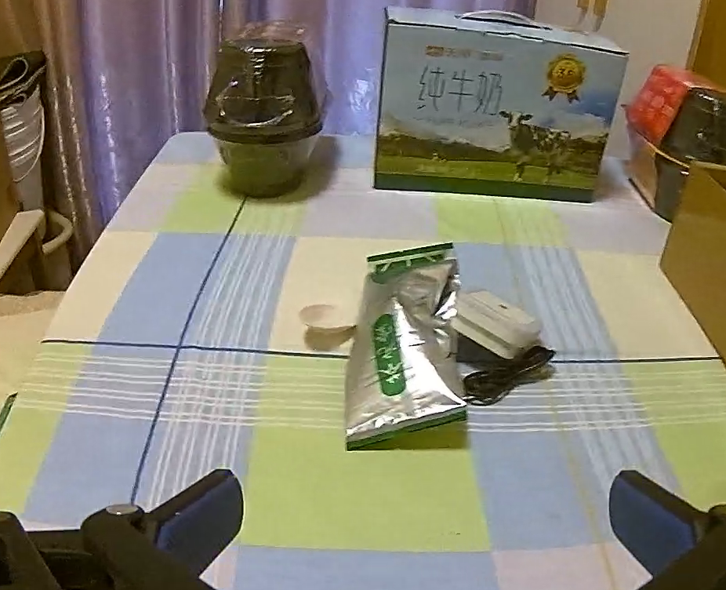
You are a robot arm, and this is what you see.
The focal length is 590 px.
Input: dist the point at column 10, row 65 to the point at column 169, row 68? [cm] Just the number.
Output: 45
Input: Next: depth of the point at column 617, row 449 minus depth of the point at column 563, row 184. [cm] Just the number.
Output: -30
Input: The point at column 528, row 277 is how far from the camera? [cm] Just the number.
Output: 55
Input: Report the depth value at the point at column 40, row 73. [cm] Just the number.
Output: 131
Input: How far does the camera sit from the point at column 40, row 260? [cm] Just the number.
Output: 136
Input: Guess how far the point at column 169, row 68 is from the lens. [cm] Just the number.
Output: 147
